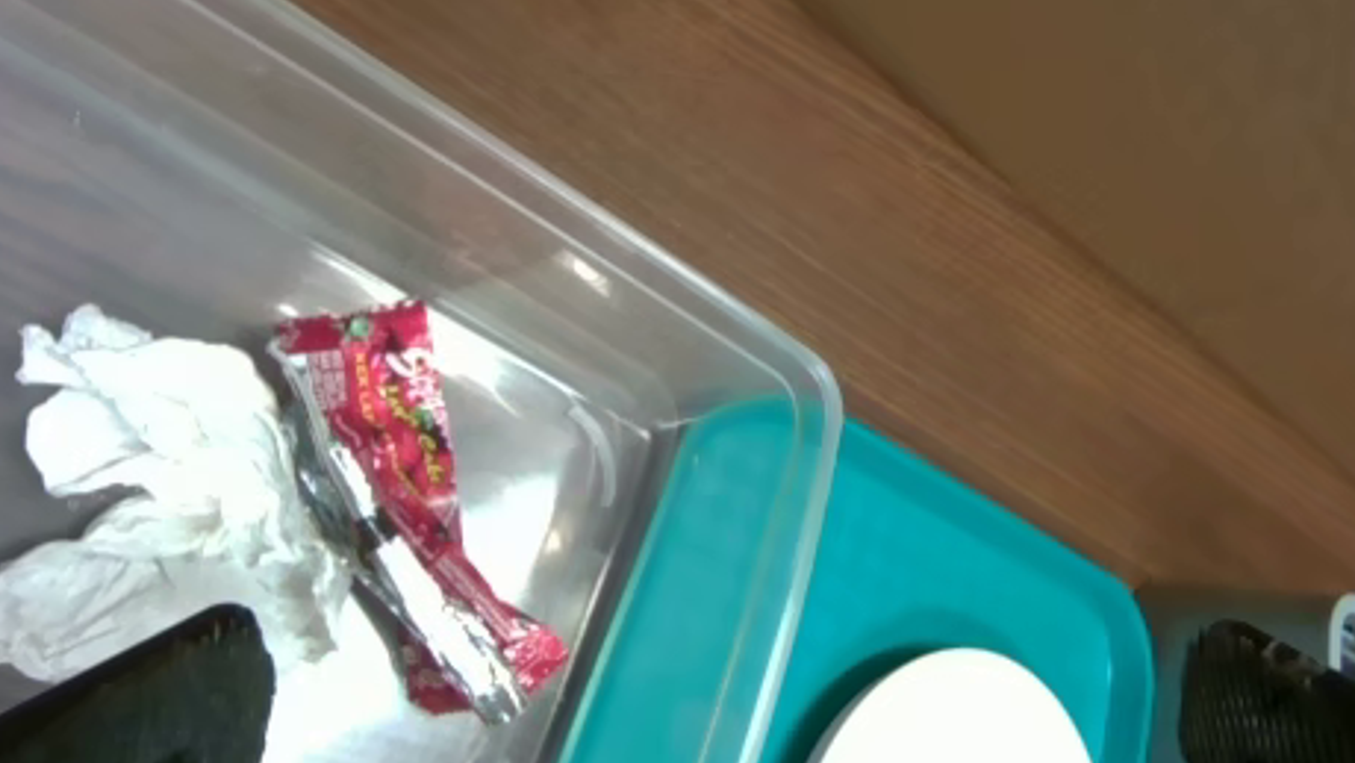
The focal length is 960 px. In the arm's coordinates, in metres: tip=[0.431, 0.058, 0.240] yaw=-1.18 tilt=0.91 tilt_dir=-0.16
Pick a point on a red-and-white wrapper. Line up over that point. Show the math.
Red-and-white wrapper: pixel (410, 496)
Spot straight below the gripper: (289, 613)
Offset right in the image ≈ 0.027 m
Offset up in the image ≈ 0.033 m
Image right, in the arm's axes = (cos(yaw), sin(yaw)) = (cos(-1.18), sin(-1.18)) = (0.381, -0.925)
Image up, in the arm's axes = (-sin(yaw), cos(yaw)) = (0.925, 0.381)
Move = offset right · image right + offset up · image up = 0.027 · (0.381, -0.925) + 0.033 · (0.925, 0.381) = (0.041, -0.012) m
Goal = tip + move = (0.431, 0.058) + (0.041, -0.012) = (0.472, 0.046) m
Length of the move = √(0.041² + (-0.012)²) = 0.043 m
Lined up before the move (within 0.02 m)? 0.043 ≥ 0.02, so no
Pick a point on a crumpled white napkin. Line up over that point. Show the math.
Crumpled white napkin: pixel (154, 481)
Spot straight below the gripper: (289, 613)
Offset right in the image ≈ -0.039 m
Offset up in the image ≈ 0.034 m
Image right, in the arm's axes = (cos(yaw), sin(yaw)) = (cos(-1.18), sin(-1.18)) = (0.381, -0.925)
Image up, in the arm's axes = (-sin(yaw), cos(yaw)) = (0.925, 0.381)
Move = offset right · image right + offset up · image up = -0.039 · (0.381, -0.925) + 0.034 · (0.925, 0.381) = (0.017, 0.049) m
Goal = tip + move = (0.431, 0.058) + (0.017, 0.049) = (0.448, 0.107) m
Length of the move = √(0.017² + 0.049²) = 0.052 m
Lined up before the move (within 0.02 m)? 0.052 ≥ 0.02, so no
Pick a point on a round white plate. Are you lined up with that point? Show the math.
Round white plate: pixel (941, 761)
Spot straight below the gripper: (289, 613)
Offset right in the image ≈ 0.274 m
Offset up in the image ≈ -0.062 m
Image right, in the arm's axes = (cos(yaw), sin(yaw)) = (cos(-1.18), sin(-1.18)) = (0.381, -0.925)
Image up, in the arm's axes = (-sin(yaw), cos(yaw)) = (0.925, 0.381)
Move = offset right · image right + offset up · image up = 0.274 · (0.381, -0.925) + (-0.062) · (0.925, 0.381) = (0.047, -0.277) m
Goal = tip + move = (0.431, 0.058) + (0.047, -0.277) = (0.478, -0.219) m
Length of the move = √(0.047² + (-0.277)²) = 0.281 m
Lined up (within 0.02 m)? 0.281 ≥ 0.02, so no
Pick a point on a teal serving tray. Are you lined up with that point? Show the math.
Teal serving tray: pixel (935, 558)
Spot straight below the gripper: (289, 613)
Offset right in the image ≈ 0.278 m
Offset up in the image ≈ 0.025 m
Image right, in the arm's axes = (cos(yaw), sin(yaw)) = (cos(-1.18), sin(-1.18)) = (0.381, -0.925)
Image up, in the arm's axes = (-sin(yaw), cos(yaw)) = (0.925, 0.381)
Move = offset right · image right + offset up · image up = 0.278 · (0.381, -0.925) + 0.025 · (0.925, 0.381) = (0.129, -0.248) m
Goal = tip + move = (0.431, 0.058) + (0.129, -0.248) = (0.560, -0.190) m
Length of the move = √(0.129² + (-0.248)²) = 0.280 m
Lined up (within 0.02 m)? 0.280 ≥ 0.02, so no
